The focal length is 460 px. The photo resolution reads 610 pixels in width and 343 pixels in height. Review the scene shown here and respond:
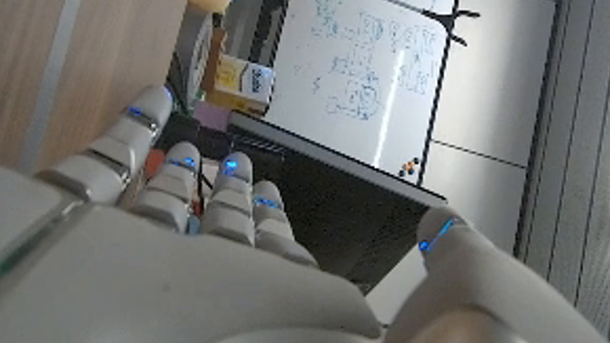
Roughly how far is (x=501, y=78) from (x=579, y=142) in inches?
18.17

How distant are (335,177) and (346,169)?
22mm

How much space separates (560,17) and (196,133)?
7.566 feet

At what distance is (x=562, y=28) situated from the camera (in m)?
2.234

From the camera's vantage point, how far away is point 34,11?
0.204m

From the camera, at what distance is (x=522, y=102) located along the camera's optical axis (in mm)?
2317

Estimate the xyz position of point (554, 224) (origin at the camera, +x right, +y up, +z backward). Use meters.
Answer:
(1.156, -0.218, -2.145)

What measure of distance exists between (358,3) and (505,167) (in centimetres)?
110.6

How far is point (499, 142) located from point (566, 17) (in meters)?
0.653

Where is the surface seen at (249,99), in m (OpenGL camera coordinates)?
(-0.106, 0.131, -0.894)

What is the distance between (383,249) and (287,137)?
0.260m

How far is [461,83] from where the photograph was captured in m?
2.280

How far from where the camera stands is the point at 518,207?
237.8 centimetres

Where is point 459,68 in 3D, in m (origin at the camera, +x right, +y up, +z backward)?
(0.776, 0.483, -2.271)

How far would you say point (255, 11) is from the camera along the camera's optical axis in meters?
1.914

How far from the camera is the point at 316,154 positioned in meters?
0.729

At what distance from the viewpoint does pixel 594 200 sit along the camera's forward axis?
76.16 inches

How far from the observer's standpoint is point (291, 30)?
6.337 ft
